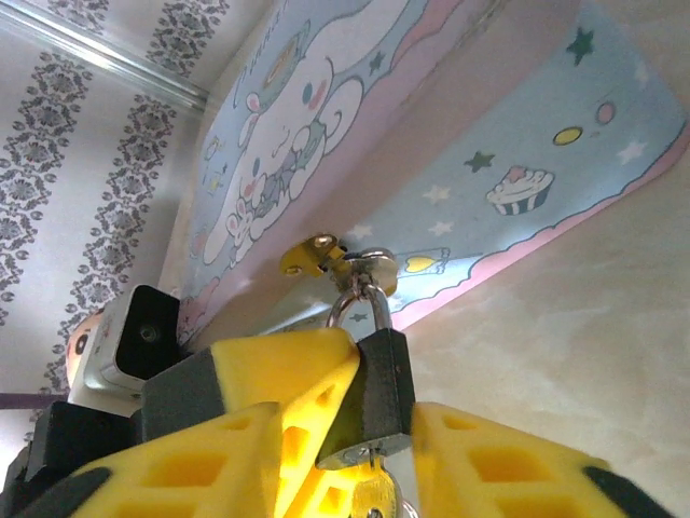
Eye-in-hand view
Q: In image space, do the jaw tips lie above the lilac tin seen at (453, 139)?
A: No.
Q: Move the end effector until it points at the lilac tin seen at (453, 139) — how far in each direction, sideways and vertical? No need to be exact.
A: Right by 2 centimeters, up by 6 centimeters.
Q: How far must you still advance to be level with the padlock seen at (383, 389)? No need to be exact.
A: 1 centimeter.
